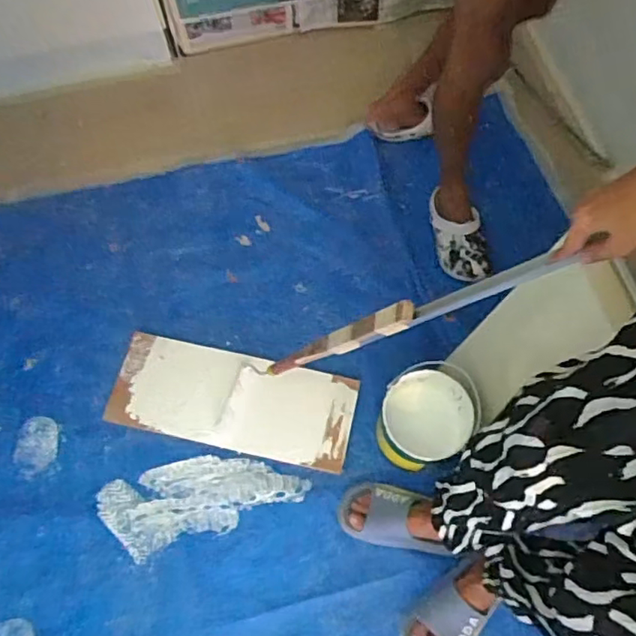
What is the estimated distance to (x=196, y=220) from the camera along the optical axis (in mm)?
1472

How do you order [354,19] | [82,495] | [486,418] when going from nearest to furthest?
1. [486,418]
2. [82,495]
3. [354,19]

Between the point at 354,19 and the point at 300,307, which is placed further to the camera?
the point at 354,19

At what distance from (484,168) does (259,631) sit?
3.890ft

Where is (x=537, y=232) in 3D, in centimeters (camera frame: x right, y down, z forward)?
(55.5, -21.7, 146.6)

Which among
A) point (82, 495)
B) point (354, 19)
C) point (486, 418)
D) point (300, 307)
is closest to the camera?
point (486, 418)

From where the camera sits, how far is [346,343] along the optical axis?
35.87 inches

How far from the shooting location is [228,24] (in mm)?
1631

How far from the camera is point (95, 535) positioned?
1.222m

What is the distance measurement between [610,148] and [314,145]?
32.03 inches

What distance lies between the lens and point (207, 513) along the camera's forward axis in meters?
1.221

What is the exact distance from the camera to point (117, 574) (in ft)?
3.894

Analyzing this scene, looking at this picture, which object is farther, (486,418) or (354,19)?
(354,19)

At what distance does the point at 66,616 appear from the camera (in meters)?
1.159

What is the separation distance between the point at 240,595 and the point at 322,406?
16.36 inches

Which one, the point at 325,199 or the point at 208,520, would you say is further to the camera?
the point at 325,199

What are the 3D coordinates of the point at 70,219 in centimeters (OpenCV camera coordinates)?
(-61.3, -24.4, 143.1)

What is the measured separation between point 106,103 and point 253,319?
0.787m

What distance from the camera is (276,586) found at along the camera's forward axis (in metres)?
1.175

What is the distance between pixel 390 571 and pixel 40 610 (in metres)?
0.707

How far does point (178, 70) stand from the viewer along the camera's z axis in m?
1.707

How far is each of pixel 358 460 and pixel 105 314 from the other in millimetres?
685

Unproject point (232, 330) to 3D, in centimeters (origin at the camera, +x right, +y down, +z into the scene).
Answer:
(-20.6, 3.0, 139.2)
